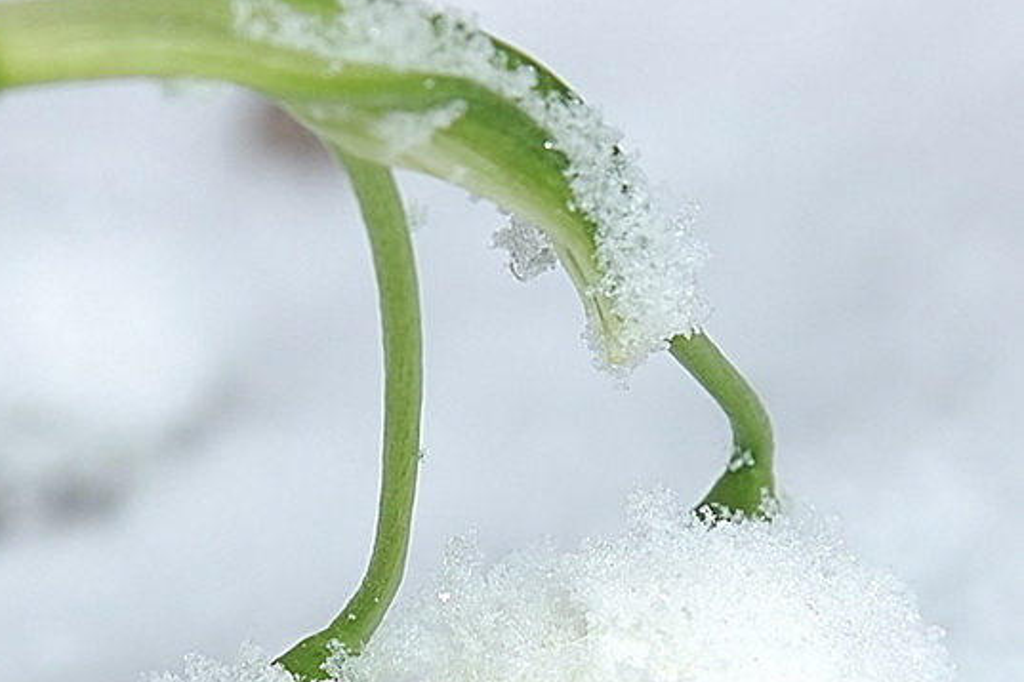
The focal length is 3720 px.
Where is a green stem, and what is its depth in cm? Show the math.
Position in the image: (395, 421)
Edges: (361, 646), (388, 170)
Span in the image = √((388 - 361)² + (646 - 170)²) = 477 px
Real span ≈ 1.9 cm
Depth = focal length · real span / span in the image = 3720 · 1.9 / 477 = 14.8 cm
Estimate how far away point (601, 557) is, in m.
0.15
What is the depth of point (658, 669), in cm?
14.5
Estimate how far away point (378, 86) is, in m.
0.13
